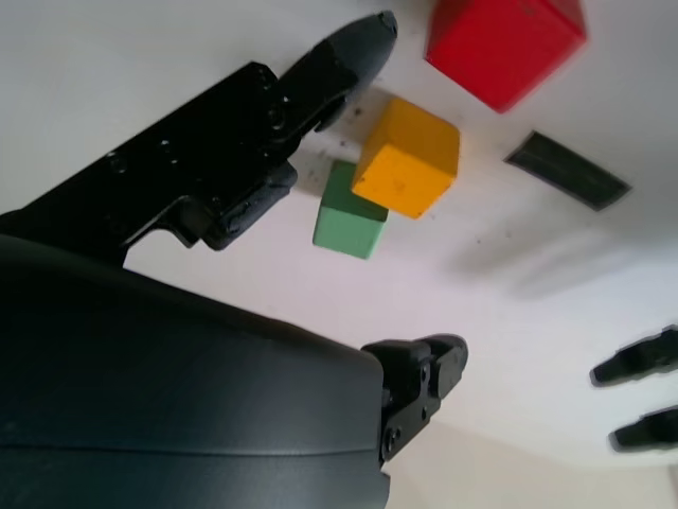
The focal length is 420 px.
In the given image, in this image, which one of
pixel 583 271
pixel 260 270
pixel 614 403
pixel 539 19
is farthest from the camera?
pixel 614 403

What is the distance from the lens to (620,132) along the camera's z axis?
9.64 inches

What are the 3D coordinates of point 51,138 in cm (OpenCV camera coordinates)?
(-25.0, -9.8, 34.7)

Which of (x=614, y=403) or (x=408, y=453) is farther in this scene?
(x=408, y=453)

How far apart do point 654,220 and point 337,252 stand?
258 millimetres

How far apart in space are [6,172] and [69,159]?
0.293 ft

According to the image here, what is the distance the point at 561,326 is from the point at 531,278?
98mm

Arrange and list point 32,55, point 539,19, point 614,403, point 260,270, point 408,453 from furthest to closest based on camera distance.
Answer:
point 408,453 → point 614,403 → point 260,270 → point 32,55 → point 539,19

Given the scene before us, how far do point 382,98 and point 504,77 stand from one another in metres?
0.092

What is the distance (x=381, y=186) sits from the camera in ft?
0.837

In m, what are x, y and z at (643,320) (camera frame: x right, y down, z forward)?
(0.289, 0.064, 0.403)

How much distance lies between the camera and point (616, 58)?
8.38 inches

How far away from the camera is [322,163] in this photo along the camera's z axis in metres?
0.315

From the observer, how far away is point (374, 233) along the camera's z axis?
0.296 meters

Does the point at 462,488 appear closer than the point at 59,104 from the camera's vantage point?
No

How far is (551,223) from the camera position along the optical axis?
31.8 cm

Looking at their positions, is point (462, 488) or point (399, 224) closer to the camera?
point (399, 224)

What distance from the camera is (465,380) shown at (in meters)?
0.608

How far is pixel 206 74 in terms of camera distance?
270 millimetres

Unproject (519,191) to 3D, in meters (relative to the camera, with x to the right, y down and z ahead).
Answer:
(0.123, -0.046, 0.298)

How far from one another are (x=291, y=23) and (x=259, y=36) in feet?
0.074

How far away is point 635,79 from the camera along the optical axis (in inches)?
8.62

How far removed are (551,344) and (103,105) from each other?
0.496 metres
